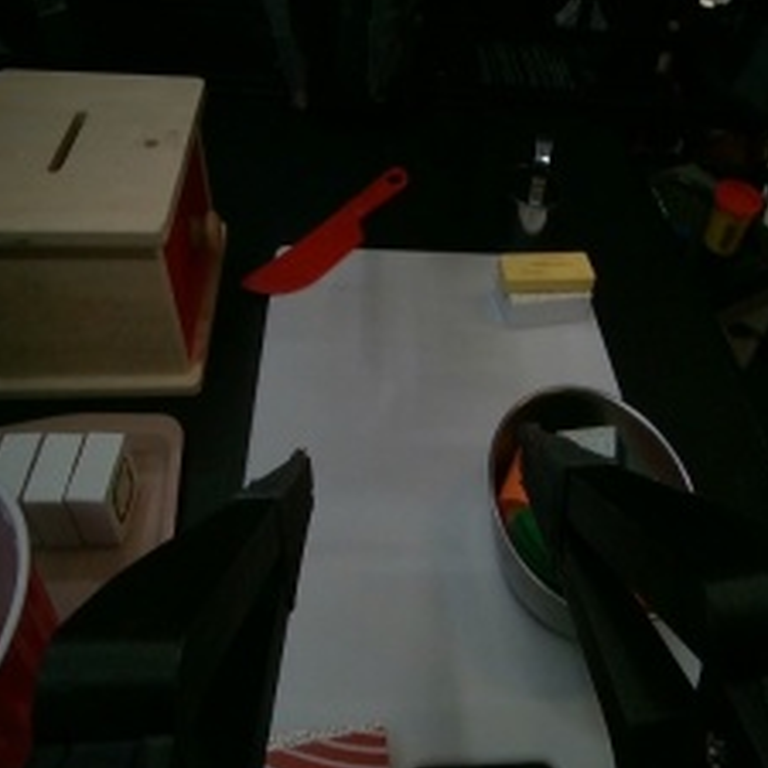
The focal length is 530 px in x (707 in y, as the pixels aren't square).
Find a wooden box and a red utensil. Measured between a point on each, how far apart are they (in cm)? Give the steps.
Wooden box: pixel (90, 199), depth ≈ 31.3 cm
Red utensil: pixel (325, 240), depth ≈ 47.1 cm
Offset across the image ≈ 12.0 cm
Depth offset = 47.1 − 31.3 = 15.8 cm
Total distance = √(offset across the image² + depth offset²) = √(12.0² + 15.8²) = 19.8 cm
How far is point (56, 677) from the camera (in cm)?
7.0
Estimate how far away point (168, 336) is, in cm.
35.0
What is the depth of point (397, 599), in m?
0.304
